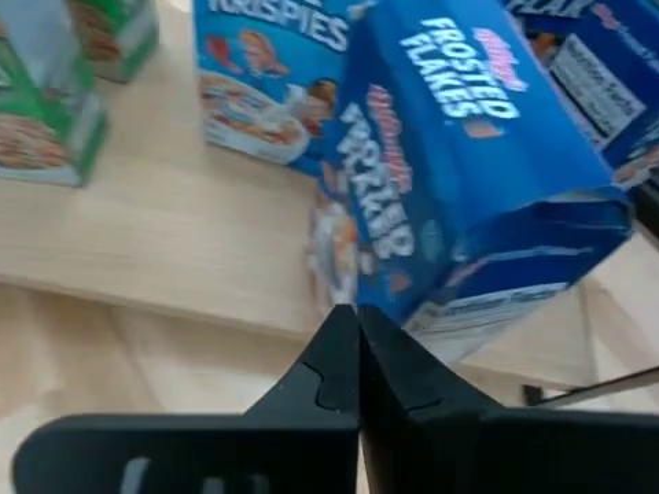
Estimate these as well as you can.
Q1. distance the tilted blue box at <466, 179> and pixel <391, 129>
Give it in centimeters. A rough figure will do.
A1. about 3 centimeters

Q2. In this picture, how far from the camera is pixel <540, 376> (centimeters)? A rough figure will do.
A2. about 20 centimeters

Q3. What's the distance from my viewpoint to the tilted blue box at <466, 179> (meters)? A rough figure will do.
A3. about 0.08 meters

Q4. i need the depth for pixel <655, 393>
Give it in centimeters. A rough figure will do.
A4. about 25 centimeters

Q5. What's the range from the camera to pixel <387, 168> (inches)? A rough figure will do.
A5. about 4 inches

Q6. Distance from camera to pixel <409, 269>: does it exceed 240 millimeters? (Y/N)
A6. N

